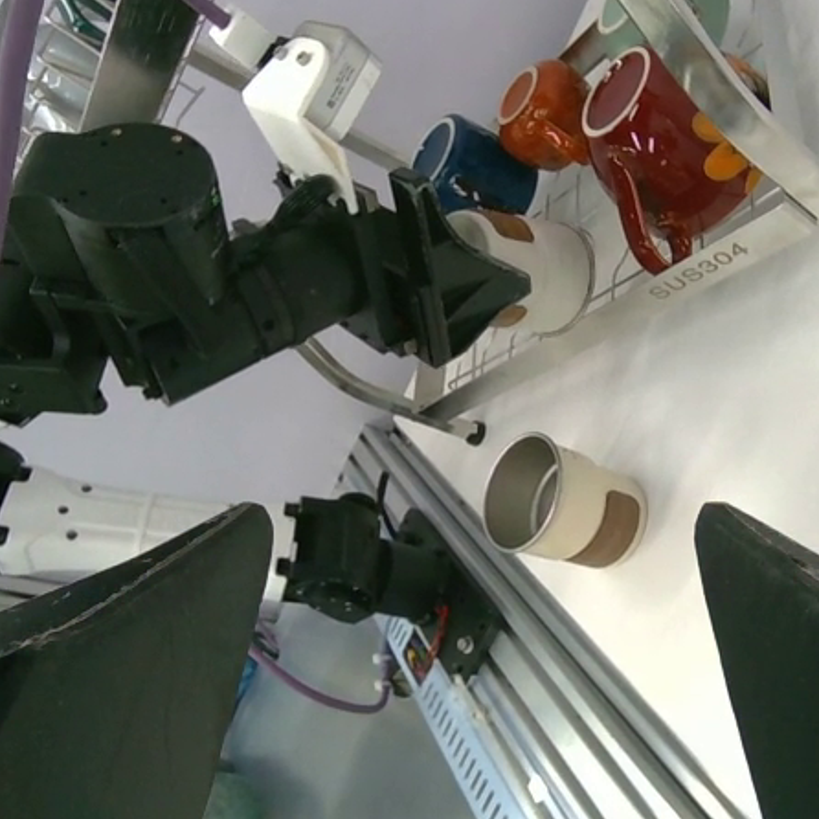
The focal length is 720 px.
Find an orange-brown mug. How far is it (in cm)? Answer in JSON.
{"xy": [542, 134], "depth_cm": 55.2}
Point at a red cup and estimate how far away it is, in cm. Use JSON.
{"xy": [673, 173], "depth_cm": 40.6}
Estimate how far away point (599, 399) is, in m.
0.549
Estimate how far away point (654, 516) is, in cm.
46.8
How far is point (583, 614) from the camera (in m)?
0.493
